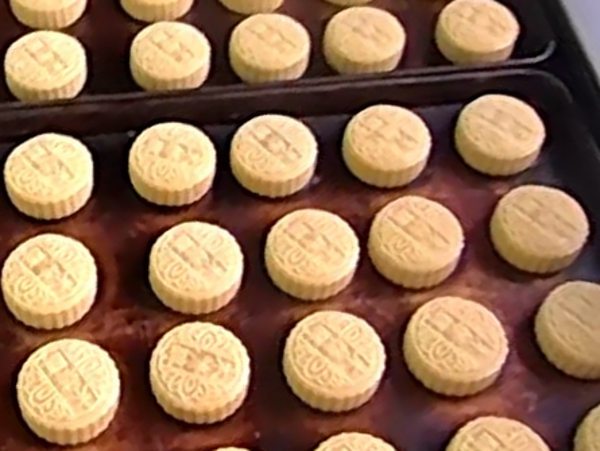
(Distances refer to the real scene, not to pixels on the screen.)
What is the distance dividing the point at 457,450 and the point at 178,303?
0.713ft

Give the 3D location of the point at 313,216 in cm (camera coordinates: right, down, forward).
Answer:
(0.8, -0.6, 73.8)

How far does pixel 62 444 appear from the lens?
63.4cm

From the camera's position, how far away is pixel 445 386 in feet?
2.260

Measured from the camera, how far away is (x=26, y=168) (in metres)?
0.733

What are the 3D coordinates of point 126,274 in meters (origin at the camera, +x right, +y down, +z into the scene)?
(-0.134, 0.038, 0.719)

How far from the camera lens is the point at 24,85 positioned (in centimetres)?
79.3

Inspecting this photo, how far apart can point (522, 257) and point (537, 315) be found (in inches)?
2.05

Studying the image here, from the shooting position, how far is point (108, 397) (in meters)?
0.635

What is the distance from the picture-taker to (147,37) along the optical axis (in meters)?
0.835

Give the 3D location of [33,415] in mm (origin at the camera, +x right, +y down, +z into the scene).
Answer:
(-178, 126, 620)

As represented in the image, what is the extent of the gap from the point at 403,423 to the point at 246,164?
0.772 ft

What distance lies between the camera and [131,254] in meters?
0.726

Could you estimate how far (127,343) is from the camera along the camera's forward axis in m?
0.690

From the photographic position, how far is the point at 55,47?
80.9cm

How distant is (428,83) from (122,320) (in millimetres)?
344

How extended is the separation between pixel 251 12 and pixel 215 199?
8.22 inches
